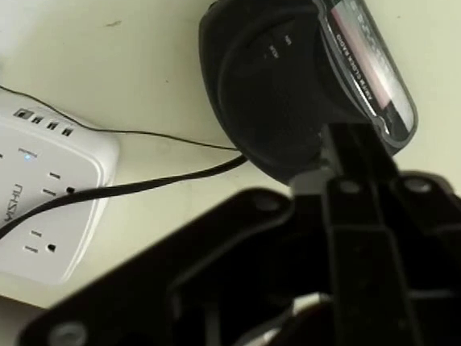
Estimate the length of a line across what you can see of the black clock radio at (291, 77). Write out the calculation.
Real size ≈ 10.9 cm
Opposite edges: (216, 115), (380, 35)
Size in pixels = √((380 - 216)² + (115 - 35)²) = 182 px
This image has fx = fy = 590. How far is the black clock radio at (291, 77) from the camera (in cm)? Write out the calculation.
Depth = focal length · real size / size in pixels = 590 · 10.9 / 182 = 35.3 cm
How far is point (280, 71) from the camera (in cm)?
32.8
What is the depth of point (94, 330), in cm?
8.6
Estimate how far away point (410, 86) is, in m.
0.382
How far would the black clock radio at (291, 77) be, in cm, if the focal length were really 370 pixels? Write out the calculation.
Depth = focal length · real size / size in pixels = 370 · 10.9 / 182 = 22.2 cm
